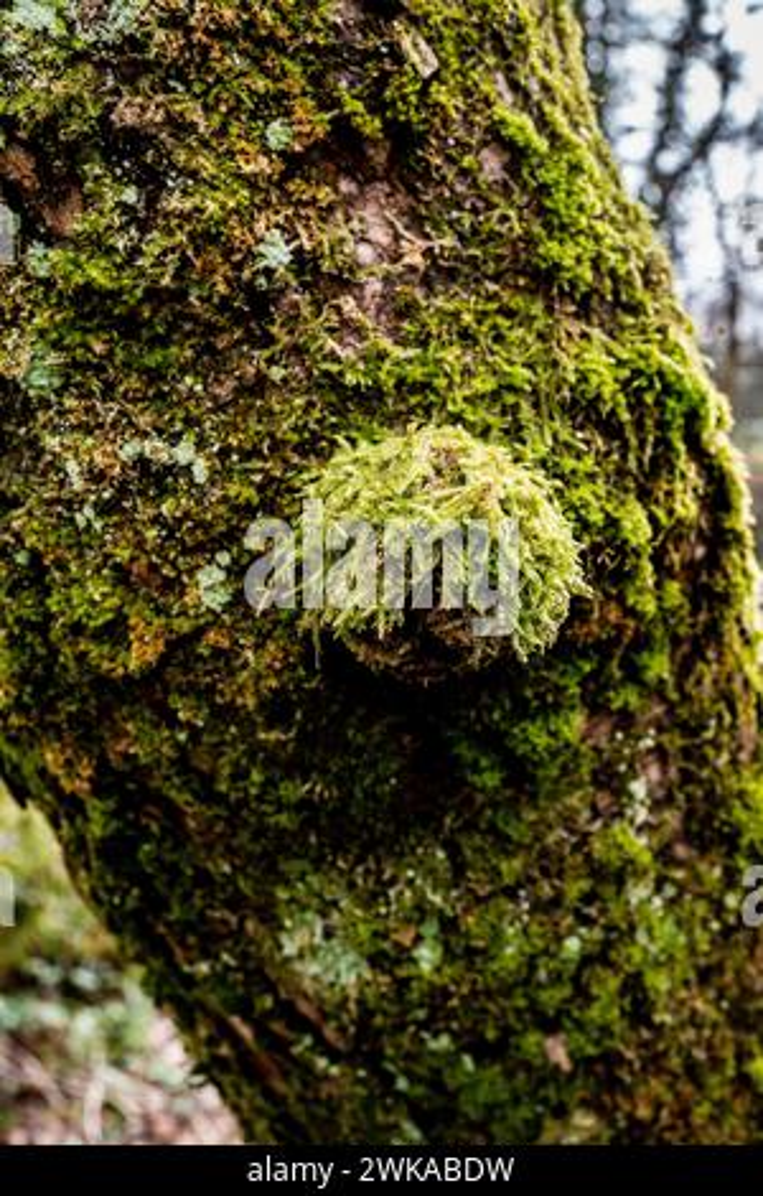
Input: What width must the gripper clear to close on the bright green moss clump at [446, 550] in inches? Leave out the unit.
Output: 3.3
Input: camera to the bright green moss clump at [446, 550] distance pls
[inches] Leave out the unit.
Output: 17.8
